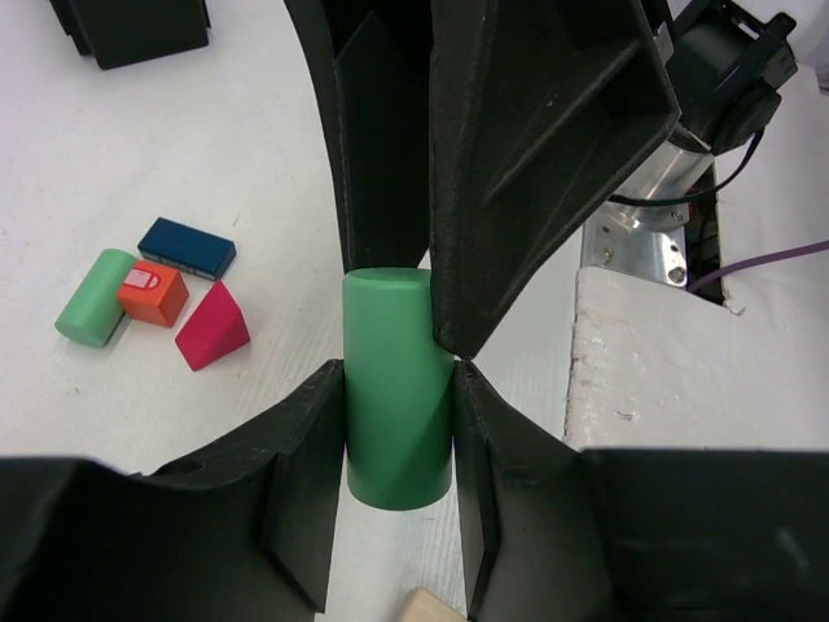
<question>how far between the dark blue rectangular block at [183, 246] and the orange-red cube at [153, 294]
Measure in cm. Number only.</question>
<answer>5.3</answer>
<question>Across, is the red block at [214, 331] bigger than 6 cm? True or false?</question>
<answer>false</answer>
